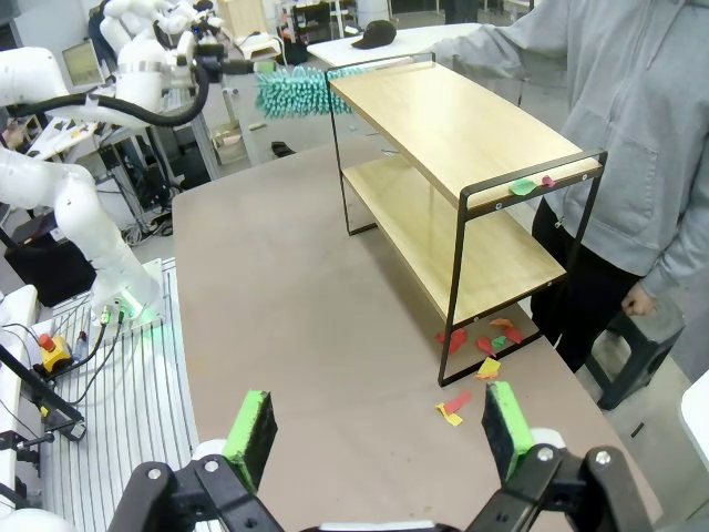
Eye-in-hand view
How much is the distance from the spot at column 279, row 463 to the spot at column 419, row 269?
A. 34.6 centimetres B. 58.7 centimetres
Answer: A
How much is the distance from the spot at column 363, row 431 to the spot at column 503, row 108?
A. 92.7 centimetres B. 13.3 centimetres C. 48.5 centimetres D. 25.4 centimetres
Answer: C
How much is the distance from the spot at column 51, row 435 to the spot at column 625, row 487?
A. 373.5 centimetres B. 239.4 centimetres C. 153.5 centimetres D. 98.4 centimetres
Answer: D
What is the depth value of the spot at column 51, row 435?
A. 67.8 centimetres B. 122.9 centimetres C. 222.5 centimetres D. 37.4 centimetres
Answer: A
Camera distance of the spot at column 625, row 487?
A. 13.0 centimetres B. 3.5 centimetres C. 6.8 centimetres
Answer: C
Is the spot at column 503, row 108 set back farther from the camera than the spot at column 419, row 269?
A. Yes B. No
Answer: B
